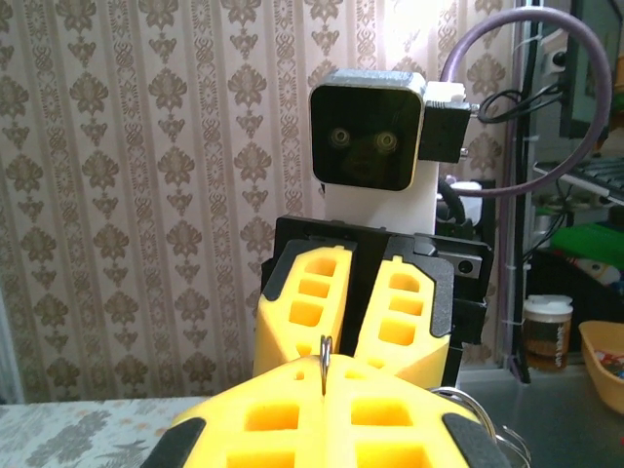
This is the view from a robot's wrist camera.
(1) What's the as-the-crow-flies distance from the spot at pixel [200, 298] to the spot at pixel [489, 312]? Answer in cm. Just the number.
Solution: 57.3
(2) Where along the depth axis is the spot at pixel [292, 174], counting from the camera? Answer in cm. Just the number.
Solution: 69.7
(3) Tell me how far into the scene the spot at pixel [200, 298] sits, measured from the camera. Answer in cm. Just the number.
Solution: 74.5
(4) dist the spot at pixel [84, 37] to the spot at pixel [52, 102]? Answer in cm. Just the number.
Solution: 12.8
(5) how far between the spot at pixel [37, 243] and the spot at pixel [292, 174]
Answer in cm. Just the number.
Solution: 50.9
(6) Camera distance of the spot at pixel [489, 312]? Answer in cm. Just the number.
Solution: 75.0
